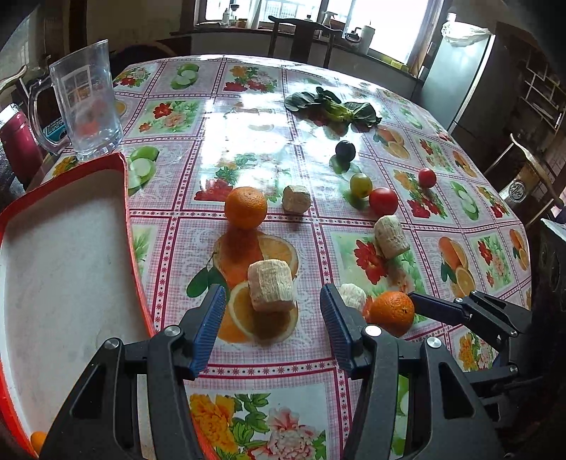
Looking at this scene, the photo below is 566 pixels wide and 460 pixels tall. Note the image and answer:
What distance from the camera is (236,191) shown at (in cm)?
16.2

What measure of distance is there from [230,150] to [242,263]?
0.464ft

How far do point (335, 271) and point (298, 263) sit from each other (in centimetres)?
3.2

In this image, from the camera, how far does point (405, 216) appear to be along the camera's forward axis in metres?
0.225

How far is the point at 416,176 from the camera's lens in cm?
28.6

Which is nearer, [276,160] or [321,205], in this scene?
[321,205]

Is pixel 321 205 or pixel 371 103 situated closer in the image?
pixel 321 205

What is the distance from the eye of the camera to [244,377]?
0.114 m

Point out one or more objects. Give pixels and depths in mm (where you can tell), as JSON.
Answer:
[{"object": "red-rimmed white tray", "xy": [123, 198]}, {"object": "green fruit", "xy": [360, 185], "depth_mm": 212}, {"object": "dark plum", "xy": [344, 149], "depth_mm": 249}, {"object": "pale cut chunk", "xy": [271, 290], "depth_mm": 127}, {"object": "clear plastic jug", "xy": [88, 103]}, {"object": "small orange fruit", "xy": [37, 441]}]

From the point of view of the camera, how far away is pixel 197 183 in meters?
0.200

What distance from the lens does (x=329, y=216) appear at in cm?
20.3

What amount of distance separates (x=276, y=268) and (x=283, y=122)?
0.242 m

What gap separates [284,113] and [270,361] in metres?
0.326

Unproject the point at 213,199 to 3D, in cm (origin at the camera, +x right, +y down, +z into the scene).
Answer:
(-5.3, -3.0, 19.2)

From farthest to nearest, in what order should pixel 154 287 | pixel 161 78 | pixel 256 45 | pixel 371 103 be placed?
pixel 256 45
pixel 371 103
pixel 161 78
pixel 154 287

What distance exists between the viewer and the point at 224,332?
13.0 cm

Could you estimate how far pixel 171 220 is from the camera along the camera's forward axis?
0.172 m

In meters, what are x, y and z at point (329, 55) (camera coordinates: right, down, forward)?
(0.374, -1.148, 1.028)
